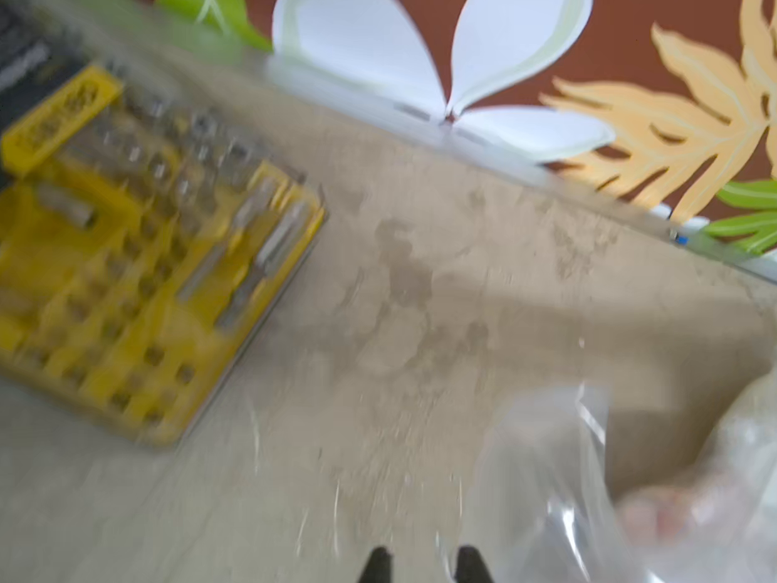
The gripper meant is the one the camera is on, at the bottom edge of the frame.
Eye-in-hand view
Operator: What left/right and up/down correction puts the yellow bit case at (x=93, y=276) dead ahead of the jaws in centimetres?
Robot: left 10.7cm, then up 4.3cm
Operator: What distance is the yellow bit case at (x=93, y=276) from the camera at in centimetres?
Robot: 13.3cm
